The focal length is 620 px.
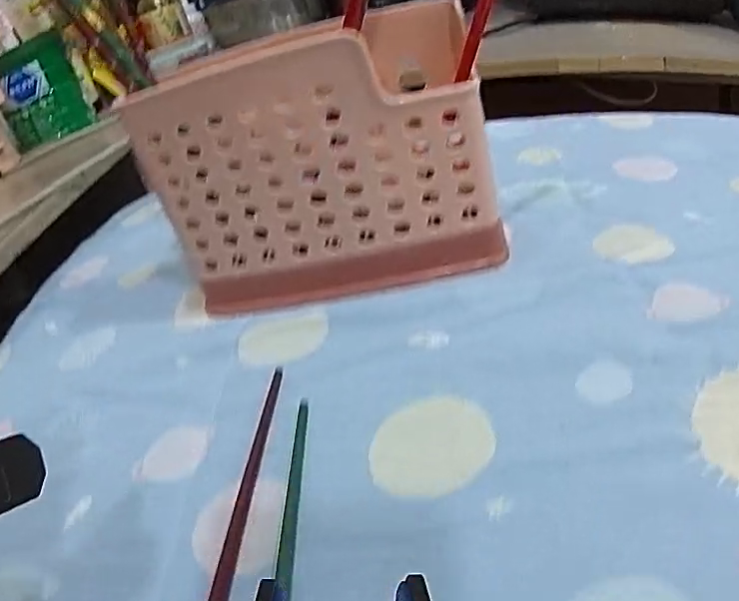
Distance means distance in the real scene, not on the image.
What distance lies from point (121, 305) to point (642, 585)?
0.382 meters

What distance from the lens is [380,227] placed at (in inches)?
13.26

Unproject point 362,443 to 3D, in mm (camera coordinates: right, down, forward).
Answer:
(-3, 61, 258)

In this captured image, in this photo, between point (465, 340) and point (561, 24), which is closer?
point (465, 340)

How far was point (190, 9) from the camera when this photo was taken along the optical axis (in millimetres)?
1105

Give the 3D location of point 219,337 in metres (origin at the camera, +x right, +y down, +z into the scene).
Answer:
(-0.086, 0.020, 0.350)

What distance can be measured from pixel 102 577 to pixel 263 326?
0.540 feet

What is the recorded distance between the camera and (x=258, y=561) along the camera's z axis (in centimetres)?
21.9

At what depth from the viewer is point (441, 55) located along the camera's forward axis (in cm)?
33.9

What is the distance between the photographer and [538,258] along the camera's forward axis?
1.128ft

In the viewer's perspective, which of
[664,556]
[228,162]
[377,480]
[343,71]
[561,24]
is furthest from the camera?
[561,24]

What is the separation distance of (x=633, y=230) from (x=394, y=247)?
0.144 metres

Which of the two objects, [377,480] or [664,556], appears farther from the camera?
[377,480]

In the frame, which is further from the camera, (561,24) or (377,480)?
(561,24)

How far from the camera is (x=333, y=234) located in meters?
0.339

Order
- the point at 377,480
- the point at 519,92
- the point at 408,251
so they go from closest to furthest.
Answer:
the point at 377,480
the point at 408,251
the point at 519,92

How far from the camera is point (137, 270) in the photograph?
46.9 centimetres

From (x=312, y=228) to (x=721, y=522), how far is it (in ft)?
0.810

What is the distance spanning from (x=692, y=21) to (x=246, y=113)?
28.75 inches

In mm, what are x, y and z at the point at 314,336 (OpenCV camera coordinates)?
(-29, 19, 328)

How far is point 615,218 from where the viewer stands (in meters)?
0.363

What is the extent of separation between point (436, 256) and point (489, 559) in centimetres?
18.7

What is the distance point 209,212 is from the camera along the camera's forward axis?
338 millimetres
